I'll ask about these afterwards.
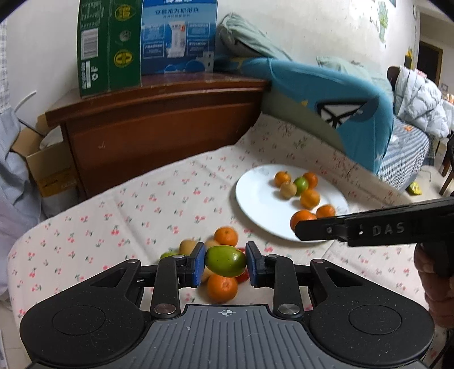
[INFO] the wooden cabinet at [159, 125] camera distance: 396 mm
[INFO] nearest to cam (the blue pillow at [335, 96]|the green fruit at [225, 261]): The green fruit
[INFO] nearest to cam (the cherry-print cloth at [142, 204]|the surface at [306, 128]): The cherry-print cloth at [142, 204]
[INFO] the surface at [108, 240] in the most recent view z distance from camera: 263 mm
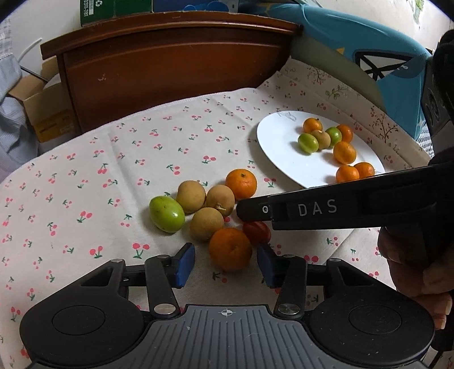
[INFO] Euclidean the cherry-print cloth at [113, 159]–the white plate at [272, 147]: 200 mm
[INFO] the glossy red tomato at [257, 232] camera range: 170 mm
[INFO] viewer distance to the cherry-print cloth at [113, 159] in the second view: 233 mm
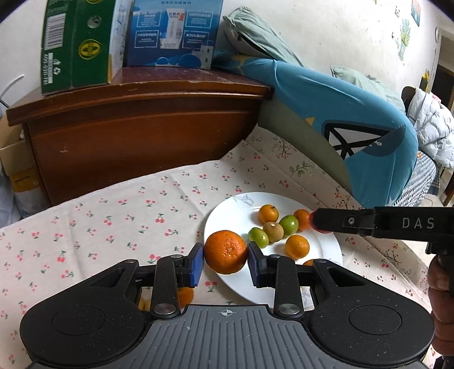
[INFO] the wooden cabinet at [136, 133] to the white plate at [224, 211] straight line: 200 mm
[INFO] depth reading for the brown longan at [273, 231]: 281 mm
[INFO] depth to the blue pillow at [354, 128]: 266 mm
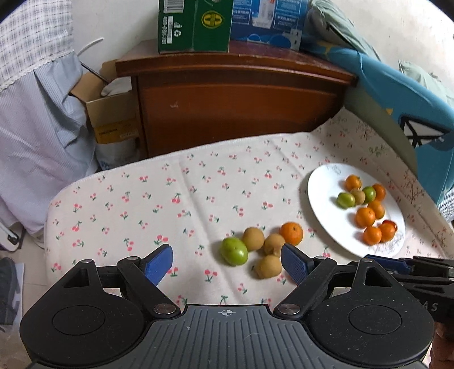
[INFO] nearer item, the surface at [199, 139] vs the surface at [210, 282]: The surface at [210, 282]
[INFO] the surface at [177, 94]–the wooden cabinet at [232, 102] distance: 108 mm
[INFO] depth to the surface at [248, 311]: 60 mm
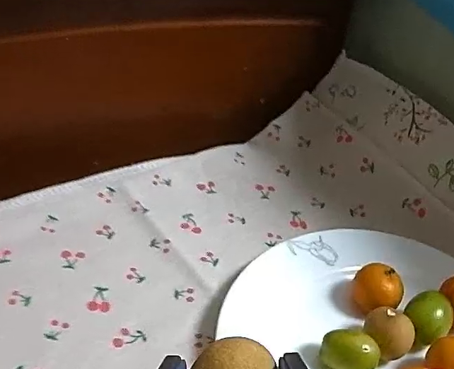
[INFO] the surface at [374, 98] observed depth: 393 mm
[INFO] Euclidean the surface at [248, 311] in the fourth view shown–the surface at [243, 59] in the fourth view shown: 358 mm
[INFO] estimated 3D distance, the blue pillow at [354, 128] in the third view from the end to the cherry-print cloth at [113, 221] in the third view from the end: 379 mm
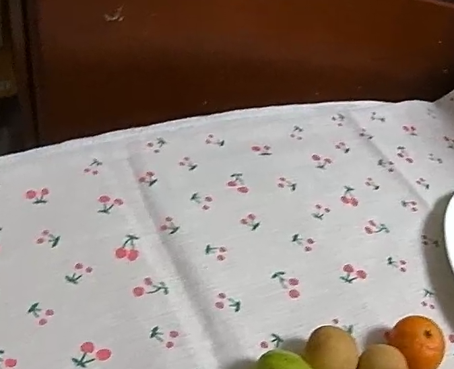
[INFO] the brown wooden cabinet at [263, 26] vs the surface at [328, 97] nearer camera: The brown wooden cabinet at [263, 26]
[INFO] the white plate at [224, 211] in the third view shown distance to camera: 315 mm
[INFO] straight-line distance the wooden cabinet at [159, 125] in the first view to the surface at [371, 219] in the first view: 398 mm
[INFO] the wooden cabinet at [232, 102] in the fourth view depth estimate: 378 mm
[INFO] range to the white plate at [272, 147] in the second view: 259 mm
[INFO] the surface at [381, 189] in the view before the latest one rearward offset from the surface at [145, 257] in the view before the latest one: 58 mm
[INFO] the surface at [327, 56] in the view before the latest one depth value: 438 mm
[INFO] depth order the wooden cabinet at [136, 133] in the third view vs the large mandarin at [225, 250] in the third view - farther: The wooden cabinet
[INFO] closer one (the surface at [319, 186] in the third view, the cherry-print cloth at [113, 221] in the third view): The cherry-print cloth at [113, 221] in the third view
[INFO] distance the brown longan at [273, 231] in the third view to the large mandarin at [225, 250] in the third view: 156 mm
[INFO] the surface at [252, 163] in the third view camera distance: 412 mm
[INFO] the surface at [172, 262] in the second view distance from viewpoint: 109 mm
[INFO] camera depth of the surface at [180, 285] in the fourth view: 216 mm
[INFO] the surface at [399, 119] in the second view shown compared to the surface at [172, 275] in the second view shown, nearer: The surface at [172, 275] in the second view shown
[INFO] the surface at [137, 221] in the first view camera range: 298 mm
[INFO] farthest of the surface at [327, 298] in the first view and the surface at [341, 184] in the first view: The surface at [341, 184] in the first view
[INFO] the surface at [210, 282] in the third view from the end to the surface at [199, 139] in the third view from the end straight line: 295 mm
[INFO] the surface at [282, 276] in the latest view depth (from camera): 274 mm
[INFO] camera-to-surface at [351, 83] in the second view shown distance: 295 mm
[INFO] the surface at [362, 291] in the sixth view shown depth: 276 mm
